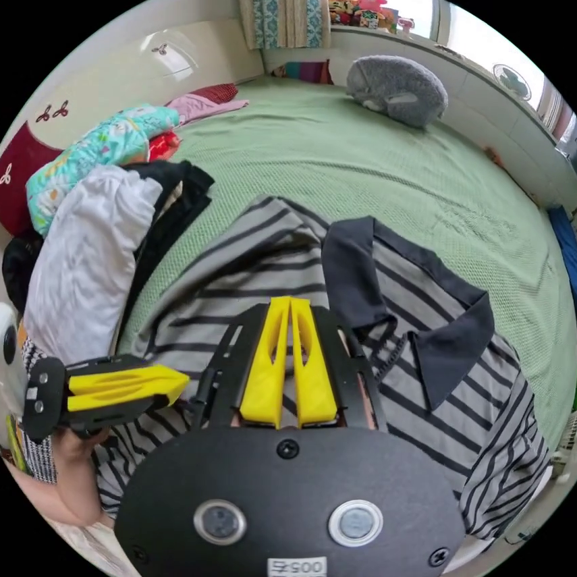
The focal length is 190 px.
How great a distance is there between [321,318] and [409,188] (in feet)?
1.170

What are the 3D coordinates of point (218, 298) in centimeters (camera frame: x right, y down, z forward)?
(-8.2, 1.1, 21.0)

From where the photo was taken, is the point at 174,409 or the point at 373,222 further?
the point at 373,222

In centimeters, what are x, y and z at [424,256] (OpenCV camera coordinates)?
(17.5, -4.6, 20.5)

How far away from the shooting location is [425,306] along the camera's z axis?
7.75 inches

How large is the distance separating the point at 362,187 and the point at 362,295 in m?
0.205

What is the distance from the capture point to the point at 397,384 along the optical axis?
0.541 ft

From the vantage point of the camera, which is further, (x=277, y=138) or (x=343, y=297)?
(x=277, y=138)

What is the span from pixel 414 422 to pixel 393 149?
1.849ft

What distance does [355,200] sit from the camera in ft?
0.893

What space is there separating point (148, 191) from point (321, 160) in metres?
0.302

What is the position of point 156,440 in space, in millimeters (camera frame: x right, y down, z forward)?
(-164, 178, 147)

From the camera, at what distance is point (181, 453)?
37 mm

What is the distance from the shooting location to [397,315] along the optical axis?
197 millimetres

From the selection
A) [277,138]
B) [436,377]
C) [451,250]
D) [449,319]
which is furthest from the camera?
[277,138]

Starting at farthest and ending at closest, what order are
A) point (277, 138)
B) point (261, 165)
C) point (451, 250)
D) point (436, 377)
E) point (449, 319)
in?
1. point (277, 138)
2. point (261, 165)
3. point (451, 250)
4. point (449, 319)
5. point (436, 377)

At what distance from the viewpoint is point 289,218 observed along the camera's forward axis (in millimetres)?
238

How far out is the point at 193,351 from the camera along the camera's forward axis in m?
0.190

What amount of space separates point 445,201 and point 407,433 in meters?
0.420

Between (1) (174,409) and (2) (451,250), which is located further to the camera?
(2) (451,250)

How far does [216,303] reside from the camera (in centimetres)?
20.9

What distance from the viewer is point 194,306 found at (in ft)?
0.666

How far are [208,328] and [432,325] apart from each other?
0.271m
